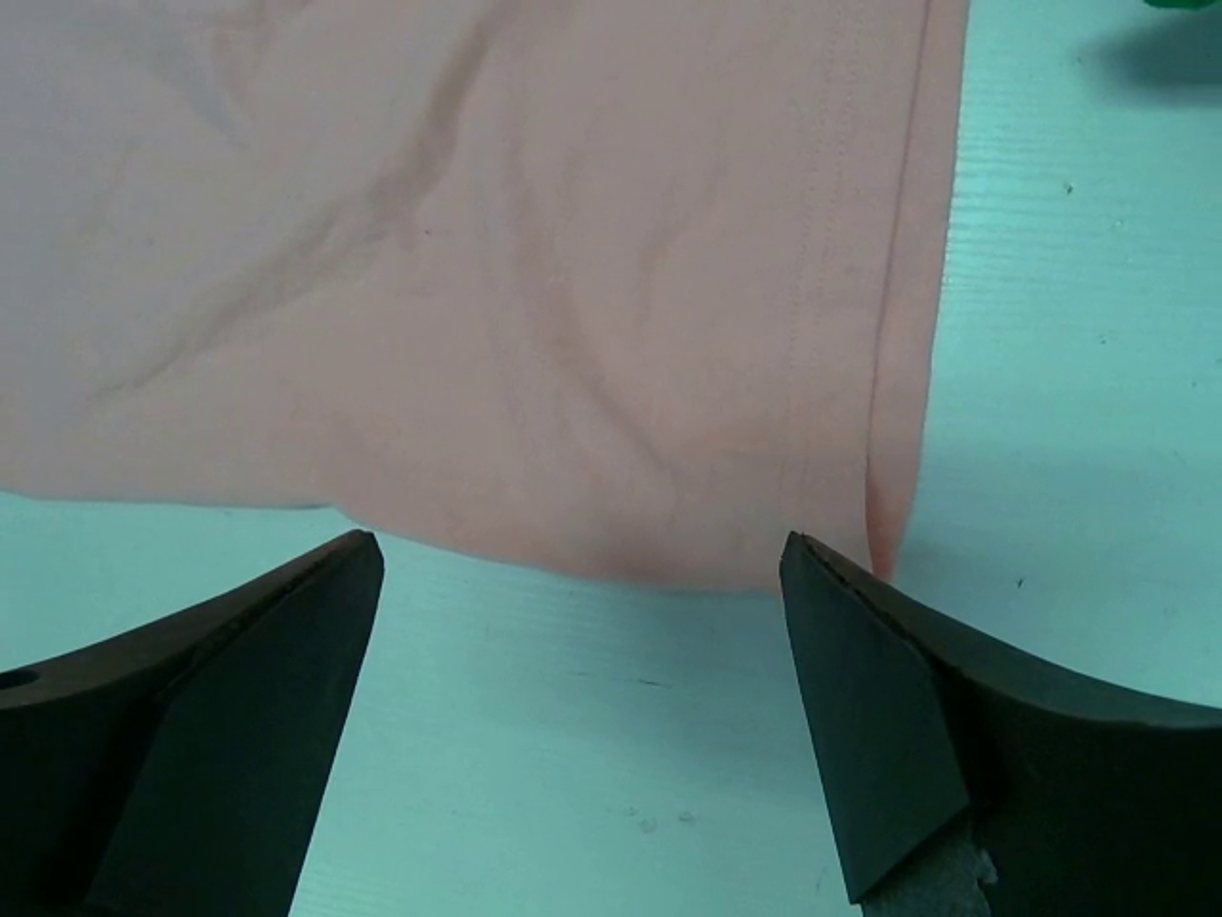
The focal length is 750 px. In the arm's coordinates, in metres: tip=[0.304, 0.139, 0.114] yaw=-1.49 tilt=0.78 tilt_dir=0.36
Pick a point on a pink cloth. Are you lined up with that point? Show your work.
Pink cloth: at (558, 285)
Where the gripper would land if it went straight down: (671, 478)
Gap right in the picture ≈ -0.038 m
Gap up in the picture ≈ 0.062 m
Picture right, in the arm's axes = (cos(yaw), sin(yaw)) = (cos(-1.49), sin(-1.49)) = (0.081, -0.997)
Picture up, in the arm's axes = (-sin(yaw), cos(yaw)) = (0.997, 0.081)
Move = gap right · picture right + gap up · picture up = -0.038 · (0.081, -0.997) + 0.062 · (0.997, 0.081) = (0.059, 0.043) m
Target = tip + move = (0.304, 0.139) + (0.059, 0.043) = (0.363, 0.182) m
Length of the move = √(0.059² + 0.043²) = 0.073 m
Lined up (within 0.02 m)? 0.073 ≥ 0.02, so no
